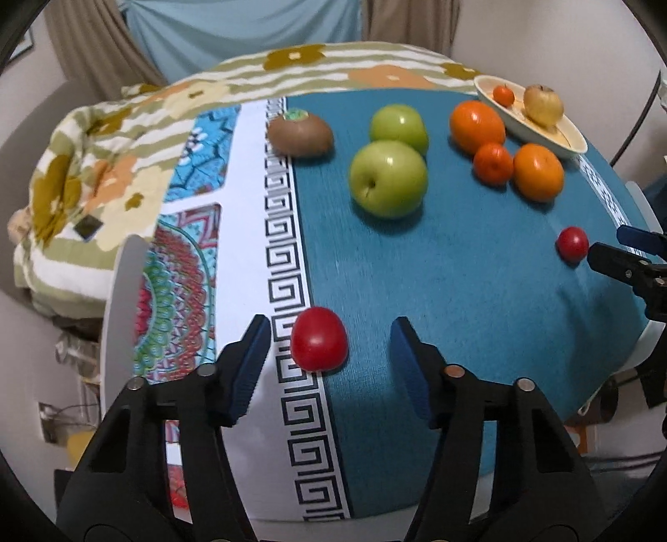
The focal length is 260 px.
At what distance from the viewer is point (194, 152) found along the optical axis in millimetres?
241

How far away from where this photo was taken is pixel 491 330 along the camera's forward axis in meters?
0.137

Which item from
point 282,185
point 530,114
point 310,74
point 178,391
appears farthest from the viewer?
point 310,74

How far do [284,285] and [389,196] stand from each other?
0.086 m

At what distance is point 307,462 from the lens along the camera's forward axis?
103 mm

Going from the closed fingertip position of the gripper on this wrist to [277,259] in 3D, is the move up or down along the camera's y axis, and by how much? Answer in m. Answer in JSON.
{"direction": "up", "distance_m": 0.031}

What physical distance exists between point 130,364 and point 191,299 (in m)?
0.066

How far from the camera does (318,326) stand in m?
0.123

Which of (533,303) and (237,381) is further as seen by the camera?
(533,303)

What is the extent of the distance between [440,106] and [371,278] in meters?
0.272

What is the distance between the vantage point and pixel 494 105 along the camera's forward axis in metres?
0.230

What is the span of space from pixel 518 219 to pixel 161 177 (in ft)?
2.327

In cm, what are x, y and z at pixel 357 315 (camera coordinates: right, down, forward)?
(1.5, 3.6, 14.9)

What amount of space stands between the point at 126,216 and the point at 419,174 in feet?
2.029

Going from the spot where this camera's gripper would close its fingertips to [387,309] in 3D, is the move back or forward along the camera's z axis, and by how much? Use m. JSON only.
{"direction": "forward", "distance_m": 0.019}

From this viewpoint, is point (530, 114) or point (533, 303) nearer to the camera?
point (533, 303)

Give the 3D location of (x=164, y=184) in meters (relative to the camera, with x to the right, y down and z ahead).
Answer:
(-0.404, -0.171, 0.510)

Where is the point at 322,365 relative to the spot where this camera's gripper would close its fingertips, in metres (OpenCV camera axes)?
(-0.004, 0.019, -0.012)

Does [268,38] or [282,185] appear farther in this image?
[268,38]

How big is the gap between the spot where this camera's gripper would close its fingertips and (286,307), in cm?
3.6

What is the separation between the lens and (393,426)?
0.114m

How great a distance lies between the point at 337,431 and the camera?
0.374 ft

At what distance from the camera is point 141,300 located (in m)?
0.147

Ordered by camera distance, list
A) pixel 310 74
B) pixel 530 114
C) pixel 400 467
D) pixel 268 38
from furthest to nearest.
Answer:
pixel 268 38, pixel 310 74, pixel 530 114, pixel 400 467

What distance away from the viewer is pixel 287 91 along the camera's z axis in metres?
0.674

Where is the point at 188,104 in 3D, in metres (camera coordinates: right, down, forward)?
(-0.510, -0.536, 0.692)

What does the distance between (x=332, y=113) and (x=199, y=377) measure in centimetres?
28.8
